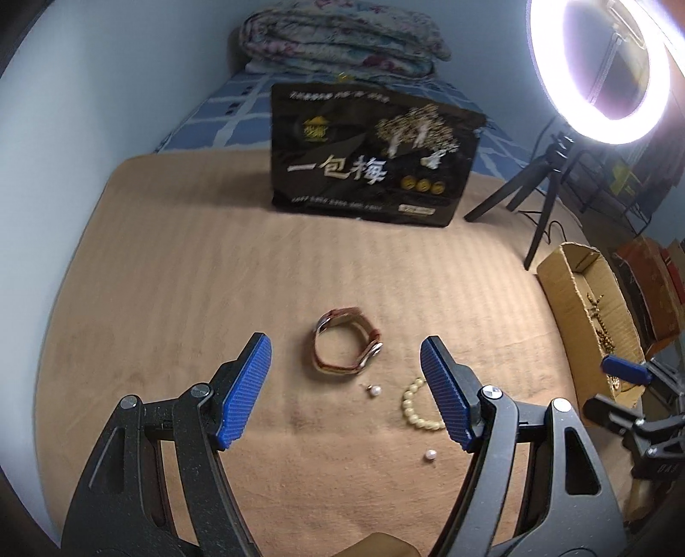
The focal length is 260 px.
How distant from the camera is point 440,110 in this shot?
228 mm

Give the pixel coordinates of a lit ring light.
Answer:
(600, 72)

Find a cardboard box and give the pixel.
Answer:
[574, 300]

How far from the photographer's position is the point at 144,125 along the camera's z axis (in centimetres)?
34.3

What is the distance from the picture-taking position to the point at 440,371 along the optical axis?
0.092 metres

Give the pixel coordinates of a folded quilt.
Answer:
(342, 38)

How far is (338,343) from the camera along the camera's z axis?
0.230 metres

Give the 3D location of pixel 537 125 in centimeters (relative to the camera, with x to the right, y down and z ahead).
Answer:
(132.6, -98.8, 122.7)

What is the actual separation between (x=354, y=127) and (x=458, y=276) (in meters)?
0.206

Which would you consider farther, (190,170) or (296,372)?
(190,170)

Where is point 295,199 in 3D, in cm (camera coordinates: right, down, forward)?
(-5.7, -8.5, 30.4)

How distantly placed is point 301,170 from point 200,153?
21.4 centimetres

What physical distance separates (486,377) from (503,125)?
71.10 inches

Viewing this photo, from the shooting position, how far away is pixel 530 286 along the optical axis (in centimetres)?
30.8

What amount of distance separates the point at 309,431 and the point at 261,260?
0.173 metres

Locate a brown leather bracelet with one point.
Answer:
(346, 345)

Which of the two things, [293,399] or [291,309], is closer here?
[293,399]

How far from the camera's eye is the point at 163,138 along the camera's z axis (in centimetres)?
42.7

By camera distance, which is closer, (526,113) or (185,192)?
(185,192)

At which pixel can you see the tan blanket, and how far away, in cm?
[171,300], 22.2 cm

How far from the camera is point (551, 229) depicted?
0.401 metres

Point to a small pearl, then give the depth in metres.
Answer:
(376,390), 0.207 metres

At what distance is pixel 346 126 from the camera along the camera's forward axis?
0.811 feet
